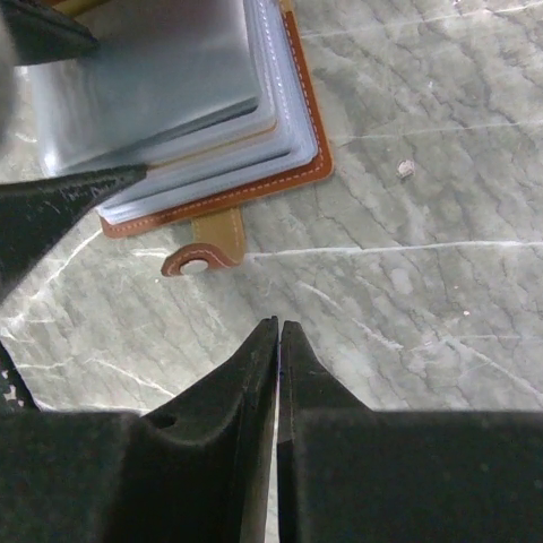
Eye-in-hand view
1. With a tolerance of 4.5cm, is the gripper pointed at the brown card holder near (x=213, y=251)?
Yep
